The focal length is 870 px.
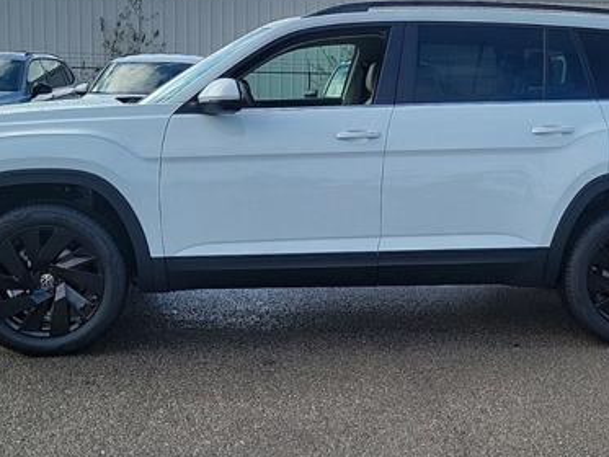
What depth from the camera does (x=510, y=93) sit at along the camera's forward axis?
4.74m

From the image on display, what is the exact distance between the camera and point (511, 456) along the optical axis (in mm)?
3551

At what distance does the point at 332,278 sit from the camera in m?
4.75

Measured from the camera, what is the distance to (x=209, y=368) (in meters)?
4.62

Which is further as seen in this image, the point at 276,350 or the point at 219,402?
the point at 276,350

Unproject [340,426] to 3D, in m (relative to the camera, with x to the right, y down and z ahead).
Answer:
(0.16, 0.86, 3.86)

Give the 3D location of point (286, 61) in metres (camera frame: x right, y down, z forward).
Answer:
(-0.11, -1.05, 5.45)

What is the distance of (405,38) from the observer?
4750 mm

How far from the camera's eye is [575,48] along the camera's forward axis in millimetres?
4815

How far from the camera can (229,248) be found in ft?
15.2

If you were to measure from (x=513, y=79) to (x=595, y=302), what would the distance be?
4.38 feet

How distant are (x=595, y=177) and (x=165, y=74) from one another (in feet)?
25.4

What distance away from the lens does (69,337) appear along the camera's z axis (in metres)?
4.70

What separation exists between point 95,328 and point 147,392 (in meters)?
0.60

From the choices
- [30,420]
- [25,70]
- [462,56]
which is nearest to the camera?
[30,420]

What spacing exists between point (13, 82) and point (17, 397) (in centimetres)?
838

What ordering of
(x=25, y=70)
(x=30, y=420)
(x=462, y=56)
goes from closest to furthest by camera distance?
1. (x=30, y=420)
2. (x=462, y=56)
3. (x=25, y=70)

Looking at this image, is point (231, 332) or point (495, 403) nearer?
point (495, 403)

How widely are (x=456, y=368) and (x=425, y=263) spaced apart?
1.89 ft

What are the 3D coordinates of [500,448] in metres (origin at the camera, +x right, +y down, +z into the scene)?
(0.81, 0.91, 3.63)

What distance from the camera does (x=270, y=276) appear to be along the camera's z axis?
4.67 metres

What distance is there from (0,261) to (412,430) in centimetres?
230

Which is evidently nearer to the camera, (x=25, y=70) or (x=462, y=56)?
(x=462, y=56)
